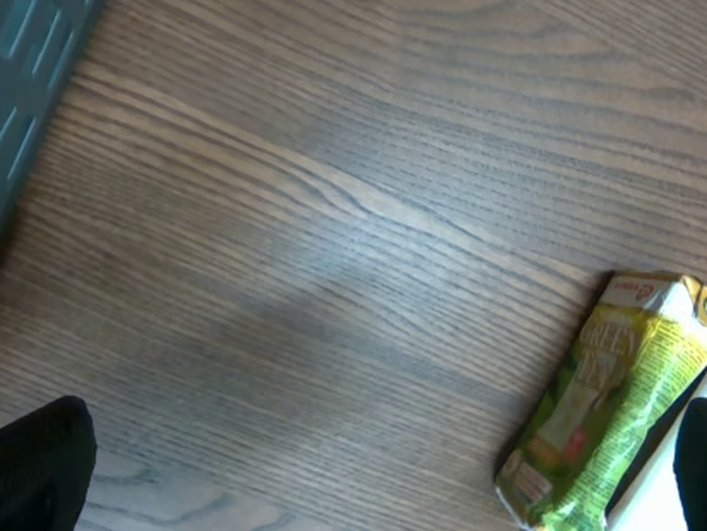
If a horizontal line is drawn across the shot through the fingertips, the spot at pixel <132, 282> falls above it.
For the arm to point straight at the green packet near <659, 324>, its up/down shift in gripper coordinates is 0.071 metres down.
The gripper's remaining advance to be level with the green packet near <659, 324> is 0.130 metres.
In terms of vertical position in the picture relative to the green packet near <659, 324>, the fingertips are further down.
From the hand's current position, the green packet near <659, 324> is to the right.
